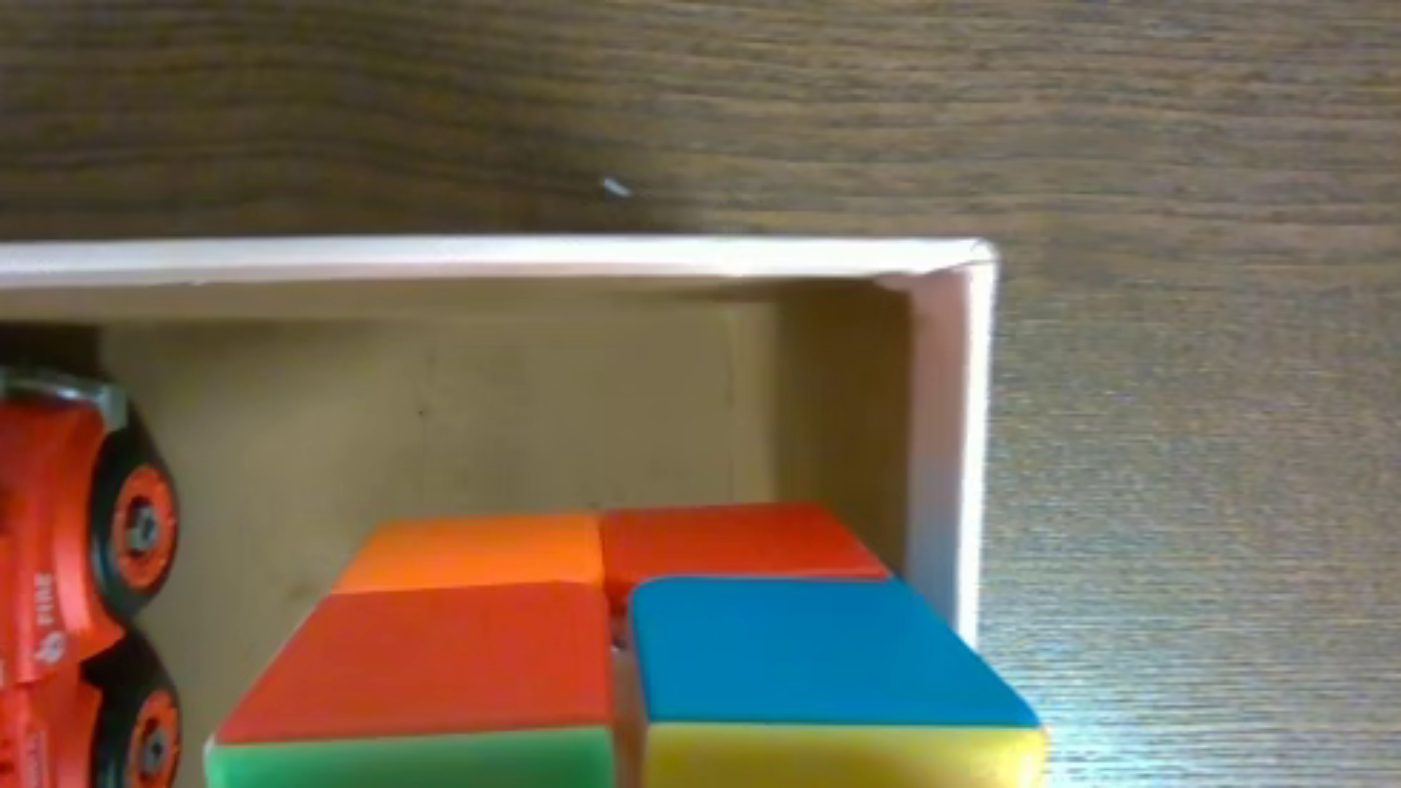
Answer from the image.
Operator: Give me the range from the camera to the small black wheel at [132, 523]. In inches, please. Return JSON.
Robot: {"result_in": 6.6}
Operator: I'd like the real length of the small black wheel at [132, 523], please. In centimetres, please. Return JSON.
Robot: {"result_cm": 3.5}
